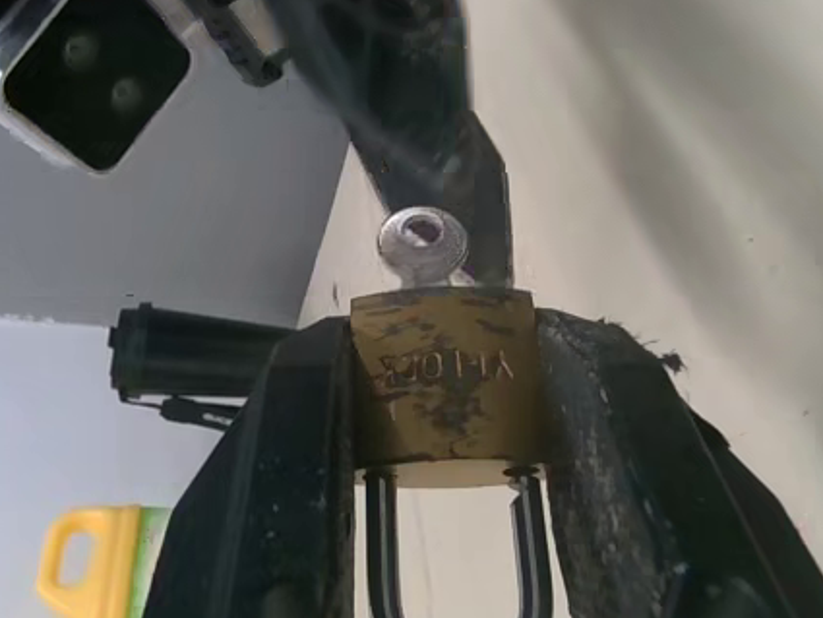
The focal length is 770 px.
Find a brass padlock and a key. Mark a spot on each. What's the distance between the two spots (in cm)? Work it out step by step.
Brass padlock: at (444, 409), depth ≈ 8.7 cm
Key: at (428, 247), depth ≈ 11.1 cm
Gap across the image ≈ 1.9 cm
Depth gap = 11.1 - 8.7 = 2.4 cm
Total distance = sqrt(gap across the image^2 + depth gap^2) = sqrt(1.9^2 + 2.4^2) = 3.1 cm
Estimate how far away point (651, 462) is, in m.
0.064
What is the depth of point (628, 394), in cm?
7.2
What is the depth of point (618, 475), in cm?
6.5
